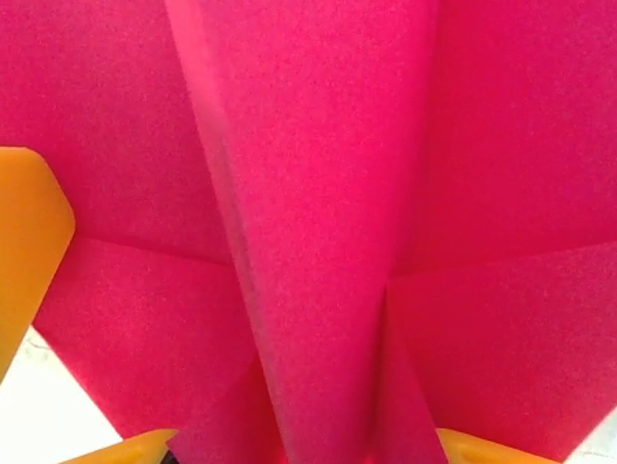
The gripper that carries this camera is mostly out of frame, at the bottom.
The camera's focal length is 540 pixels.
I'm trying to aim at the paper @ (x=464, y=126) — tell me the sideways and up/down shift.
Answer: Adjust 2.5 cm right and 5.3 cm up.
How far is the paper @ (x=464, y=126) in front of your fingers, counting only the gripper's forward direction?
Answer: Roughly 1.6 cm.
